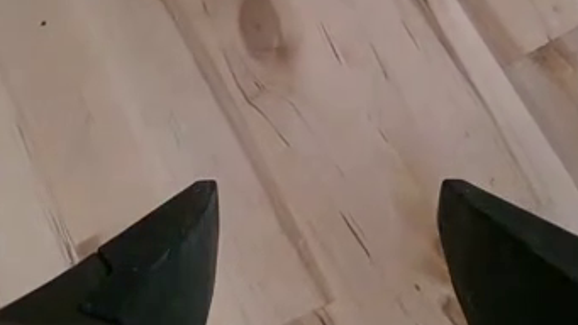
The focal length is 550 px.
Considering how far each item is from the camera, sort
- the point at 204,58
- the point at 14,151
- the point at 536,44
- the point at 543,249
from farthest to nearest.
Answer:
the point at 14,151 → the point at 204,58 → the point at 536,44 → the point at 543,249

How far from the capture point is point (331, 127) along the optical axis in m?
0.20

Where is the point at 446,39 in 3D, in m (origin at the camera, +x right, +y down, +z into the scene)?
(0.055, -0.043, 0.189)

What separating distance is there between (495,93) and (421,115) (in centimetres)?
2.6

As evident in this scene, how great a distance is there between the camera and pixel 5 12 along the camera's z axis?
0.24 meters

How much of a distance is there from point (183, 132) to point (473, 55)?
11.1cm

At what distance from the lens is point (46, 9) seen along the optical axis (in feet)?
0.77

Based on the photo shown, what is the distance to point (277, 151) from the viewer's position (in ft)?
0.67

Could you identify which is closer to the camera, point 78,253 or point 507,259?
point 507,259

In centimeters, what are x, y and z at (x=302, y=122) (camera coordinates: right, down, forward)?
(0.5, -1.5, 20.2)

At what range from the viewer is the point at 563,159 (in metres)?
0.18

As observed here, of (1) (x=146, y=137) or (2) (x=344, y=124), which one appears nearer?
(2) (x=344, y=124)

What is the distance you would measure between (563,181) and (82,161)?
18.0 centimetres

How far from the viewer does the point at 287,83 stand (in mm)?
204

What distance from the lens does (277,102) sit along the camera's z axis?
20.5 centimetres

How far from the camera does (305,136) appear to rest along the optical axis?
0.662 ft

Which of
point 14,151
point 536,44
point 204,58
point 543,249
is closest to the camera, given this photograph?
point 543,249

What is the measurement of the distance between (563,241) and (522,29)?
12.3cm

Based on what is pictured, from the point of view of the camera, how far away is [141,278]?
0.07 m

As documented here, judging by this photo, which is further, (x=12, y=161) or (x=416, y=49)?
(x=12, y=161)

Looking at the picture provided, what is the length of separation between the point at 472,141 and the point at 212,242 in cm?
11.6

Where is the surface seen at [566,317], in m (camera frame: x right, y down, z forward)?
(0.034, 0.019, 0.070)

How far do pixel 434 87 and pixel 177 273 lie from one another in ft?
0.45
